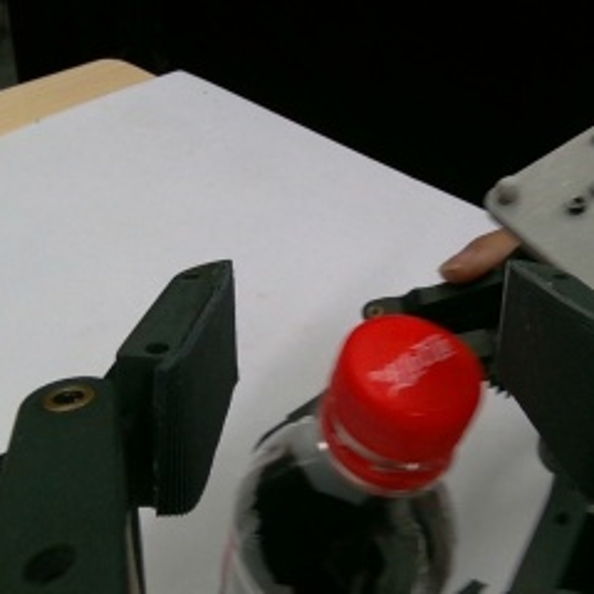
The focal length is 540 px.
Q1. Quick check: is the red cap at <402, 402> narrow enough for fingers that open to 6 cm? (Y/N)
A1. Y

Q2. In camera terms, the target is the bottle at <342, 528>: what left/right, up/down and forward/back move should the red cap at <402, 402> make to get there? (Unit: centimeters)
A2. Left by 1.1 cm, down by 3.2 cm, forward by 1.8 cm

